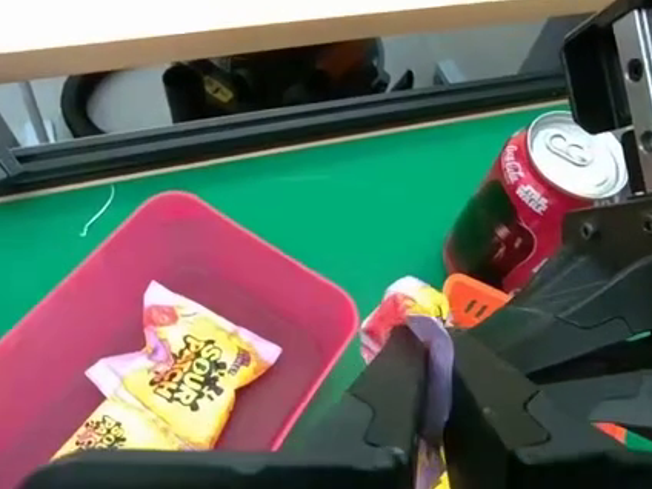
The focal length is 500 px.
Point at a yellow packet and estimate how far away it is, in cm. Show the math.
Pixel: (211, 355)
Opposite edges: (161, 418), (216, 315)
Size in the image = sqrt((216 - 161)^2 + (418 - 315)^2) = 117 px
Actual size: about 5.8 cm
Distance from the camera = focal length * actual size / size in the image = 500 * 5.8 / 117 = 24.8 cm
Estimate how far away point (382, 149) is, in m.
0.386
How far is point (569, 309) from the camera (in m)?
0.126
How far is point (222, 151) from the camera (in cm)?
35.5
